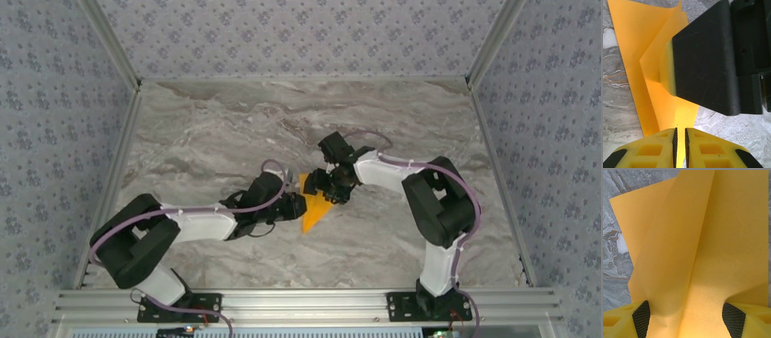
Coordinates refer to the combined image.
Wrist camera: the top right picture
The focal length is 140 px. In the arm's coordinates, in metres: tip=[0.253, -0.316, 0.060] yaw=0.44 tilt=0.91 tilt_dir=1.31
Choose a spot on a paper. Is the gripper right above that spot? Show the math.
Paper: pixel (635, 44)
Going straight down, the gripper lands at: (651, 129)
Error right in the image ≈ -0.019 m
Error up in the image ≈ 0.076 m
Image right, in the arm's axes = (cos(yaw), sin(yaw)) = (cos(0.44), sin(0.44)) = (0.905, 0.426)
Image up, in the arm's axes = (-sin(yaw), cos(yaw)) = (-0.426, 0.905)
Move = error right × image right + error up × image up = -0.019 × (0.905, 0.426) + 0.076 × (-0.426, 0.905) = (-0.050, 0.061) m
Target = tip + move = (0.253, -0.316) + (-0.050, 0.061) = (0.203, -0.255) m
Distance to move = √((-0.050)² + 0.061²) = 0.079 m
Lined up (within 0.02 m)? 0.079 ≥ 0.02, so no
